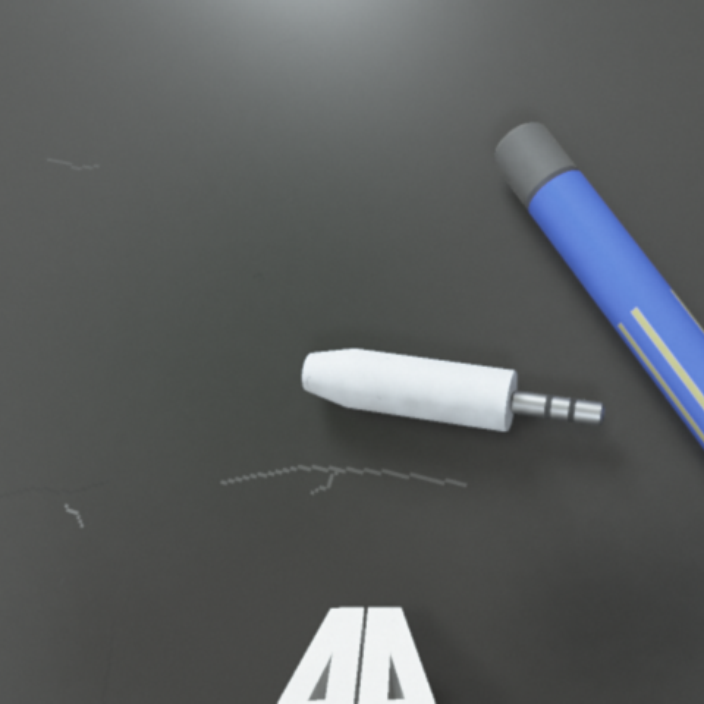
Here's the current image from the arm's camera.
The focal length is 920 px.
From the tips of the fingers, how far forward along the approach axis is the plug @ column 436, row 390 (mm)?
20 millimetres

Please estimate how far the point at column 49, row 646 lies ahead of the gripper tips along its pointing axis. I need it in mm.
11 millimetres

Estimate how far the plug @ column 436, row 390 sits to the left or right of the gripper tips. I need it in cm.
right: 1.0 centimetres

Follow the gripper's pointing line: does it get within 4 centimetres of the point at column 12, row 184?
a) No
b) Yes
a

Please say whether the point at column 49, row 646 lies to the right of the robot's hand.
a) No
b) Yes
a

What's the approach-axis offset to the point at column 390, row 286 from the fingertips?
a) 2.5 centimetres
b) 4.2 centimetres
b

